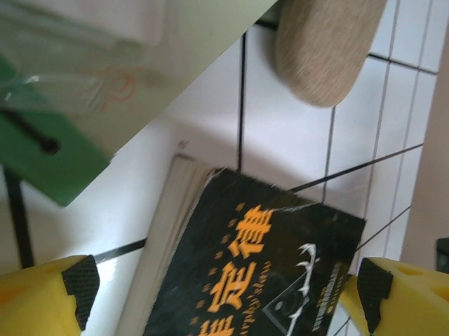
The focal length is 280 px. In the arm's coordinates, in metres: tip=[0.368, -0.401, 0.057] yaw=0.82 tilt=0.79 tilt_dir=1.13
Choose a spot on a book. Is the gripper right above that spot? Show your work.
Book: pixel (245, 257)
Where the gripper would land: (182, 243)
Gap right in the image ≈ 0.037 m
Gap up in the image ≈ -0.022 m
Image right, in the arm's axes = (cos(yaw), sin(yaw)) = (cos(0.82), sin(0.82)) = (0.682, 0.731)
Image up, in the arm's axes = (-sin(yaw), cos(yaw)) = (-0.731, 0.682)
Move = gap right * image right + gap up * image up = 0.037 * (0.682, 0.731) + (-0.022) * (-0.731, 0.682) = (0.041, 0.012) m
Target = tip + move = (0.368, -0.401) + (0.041, 0.012) = (0.409, -0.389) m
Length of the move = sqrt(0.041^2 + 0.012^2) = 0.043 m
Lined up (within 0.02 m)? 0.043 >= 0.02, so no
